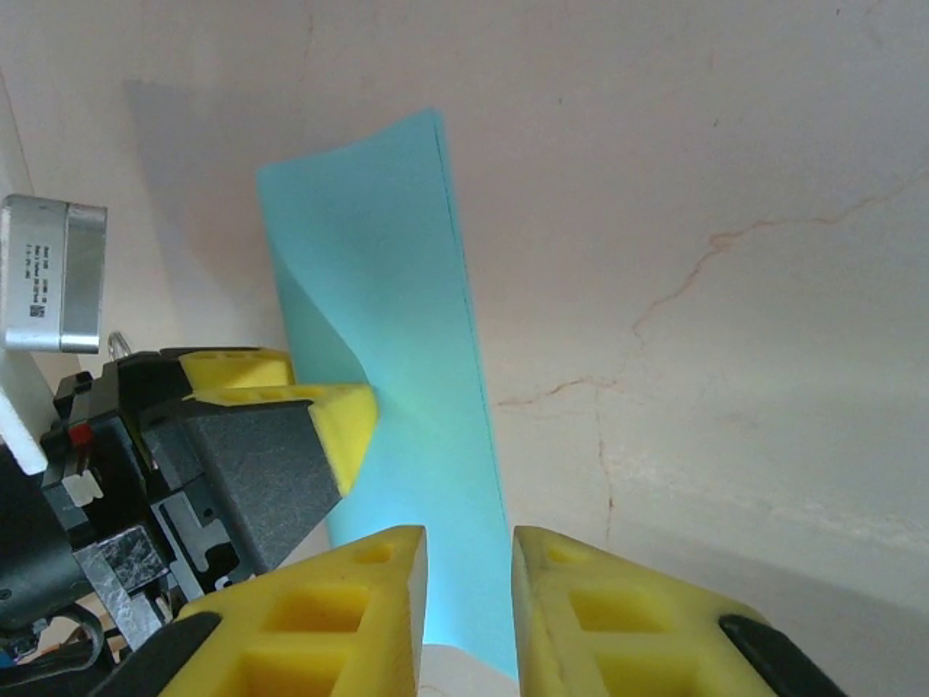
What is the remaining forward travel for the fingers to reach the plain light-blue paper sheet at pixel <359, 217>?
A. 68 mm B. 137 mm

B.

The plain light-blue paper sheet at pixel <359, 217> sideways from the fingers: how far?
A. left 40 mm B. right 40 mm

A.

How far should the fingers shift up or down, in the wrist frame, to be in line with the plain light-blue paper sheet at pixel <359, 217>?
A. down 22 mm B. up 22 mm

B.

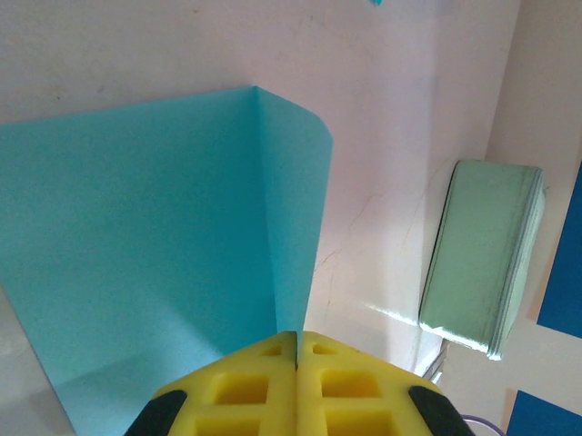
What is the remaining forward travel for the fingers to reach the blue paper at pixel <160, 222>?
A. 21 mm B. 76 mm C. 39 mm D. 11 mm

C.

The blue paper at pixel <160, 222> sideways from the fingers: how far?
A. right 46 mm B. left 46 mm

B.

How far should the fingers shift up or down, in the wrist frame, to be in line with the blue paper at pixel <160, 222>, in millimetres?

up 18 mm

